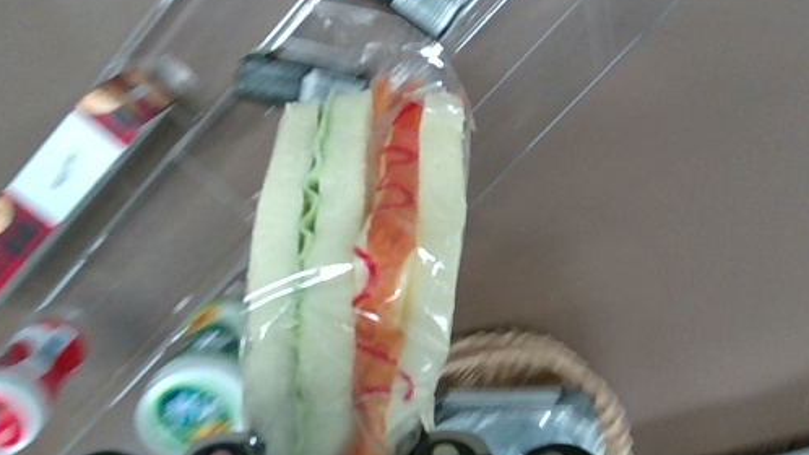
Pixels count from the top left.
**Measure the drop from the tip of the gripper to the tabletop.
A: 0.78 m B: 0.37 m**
B: 0.37 m

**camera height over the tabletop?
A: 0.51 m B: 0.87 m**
A: 0.51 m

